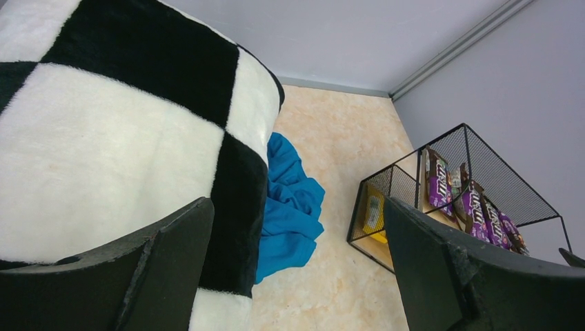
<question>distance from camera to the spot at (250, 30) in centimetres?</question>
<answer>about 54.9 cm</answer>
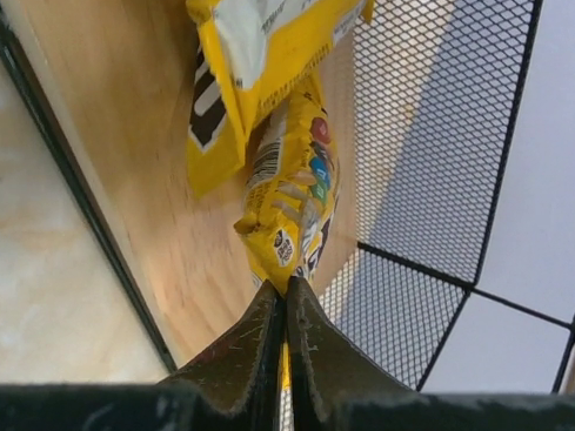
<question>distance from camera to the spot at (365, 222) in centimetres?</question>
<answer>about 34.6 cm</answer>
